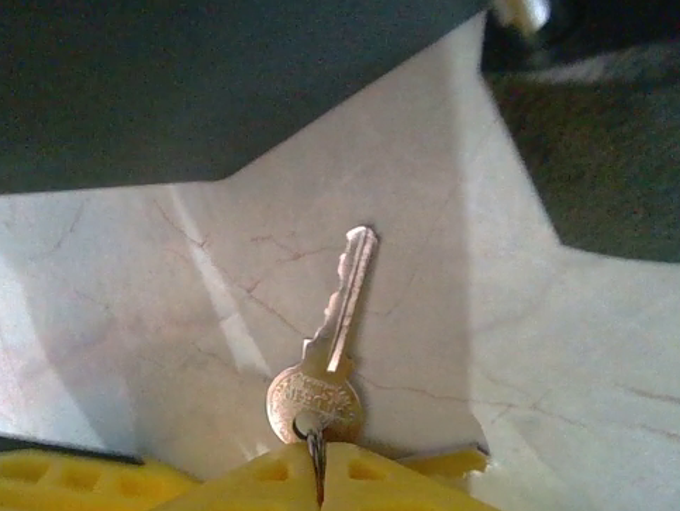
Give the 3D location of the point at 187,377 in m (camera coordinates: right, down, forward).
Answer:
(-0.033, 0.027, 0.118)

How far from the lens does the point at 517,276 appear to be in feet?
0.241

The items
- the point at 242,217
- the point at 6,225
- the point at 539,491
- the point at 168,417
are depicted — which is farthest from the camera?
the point at 6,225

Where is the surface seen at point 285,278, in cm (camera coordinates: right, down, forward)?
(-1.0, 0.4, 9.7)

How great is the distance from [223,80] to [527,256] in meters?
0.043

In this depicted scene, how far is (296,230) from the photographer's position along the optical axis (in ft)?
0.308

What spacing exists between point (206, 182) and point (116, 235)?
3.5 cm

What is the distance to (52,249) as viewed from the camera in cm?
14.3

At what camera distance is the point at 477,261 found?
76 millimetres

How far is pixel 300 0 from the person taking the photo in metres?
0.051

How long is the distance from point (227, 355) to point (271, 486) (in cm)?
3.9

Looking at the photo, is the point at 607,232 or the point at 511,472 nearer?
the point at 607,232

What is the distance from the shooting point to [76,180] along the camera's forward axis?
0.071 m

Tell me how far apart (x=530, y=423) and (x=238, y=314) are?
0.182 feet

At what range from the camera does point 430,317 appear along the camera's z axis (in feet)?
0.269

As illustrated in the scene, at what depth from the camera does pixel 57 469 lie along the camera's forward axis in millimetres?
111

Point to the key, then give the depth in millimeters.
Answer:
(332, 328), 92 millimeters

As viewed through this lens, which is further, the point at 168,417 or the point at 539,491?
the point at 168,417
